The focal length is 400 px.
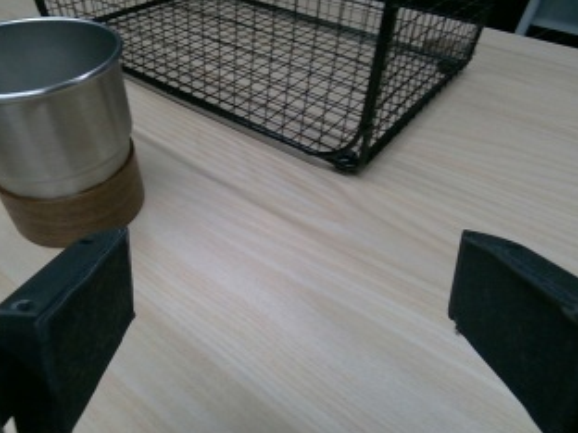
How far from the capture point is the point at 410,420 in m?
0.149

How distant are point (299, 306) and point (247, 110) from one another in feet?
0.531

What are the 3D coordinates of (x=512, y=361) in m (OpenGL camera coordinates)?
(0.042, -0.027, -0.079)

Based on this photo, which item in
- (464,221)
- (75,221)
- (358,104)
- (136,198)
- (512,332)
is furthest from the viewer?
(358,104)

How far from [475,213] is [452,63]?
17.7 centimetres

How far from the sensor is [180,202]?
0.716 feet

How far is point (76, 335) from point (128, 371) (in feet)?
0.315

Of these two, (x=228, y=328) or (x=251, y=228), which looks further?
(x=251, y=228)

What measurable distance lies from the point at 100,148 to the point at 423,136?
0.210 m

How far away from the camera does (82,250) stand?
7.6 centimetres

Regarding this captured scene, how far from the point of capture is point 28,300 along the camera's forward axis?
0.195 feet

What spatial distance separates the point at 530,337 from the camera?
74 mm

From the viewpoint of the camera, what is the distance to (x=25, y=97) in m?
0.130

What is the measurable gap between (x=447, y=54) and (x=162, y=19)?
0.270 metres

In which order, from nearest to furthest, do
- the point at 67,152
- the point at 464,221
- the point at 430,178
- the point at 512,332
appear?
the point at 512,332 → the point at 67,152 → the point at 464,221 → the point at 430,178

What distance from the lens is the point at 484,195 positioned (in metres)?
0.244

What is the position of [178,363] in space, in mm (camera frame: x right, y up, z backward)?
(-43, -58, -154)

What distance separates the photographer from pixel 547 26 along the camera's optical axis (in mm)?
1490

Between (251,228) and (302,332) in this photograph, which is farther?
(251,228)

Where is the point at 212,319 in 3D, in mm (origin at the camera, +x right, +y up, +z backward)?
(-33, -44, -169)

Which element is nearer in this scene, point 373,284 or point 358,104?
point 373,284

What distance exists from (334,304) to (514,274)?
0.109 m

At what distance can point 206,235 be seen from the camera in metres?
0.202
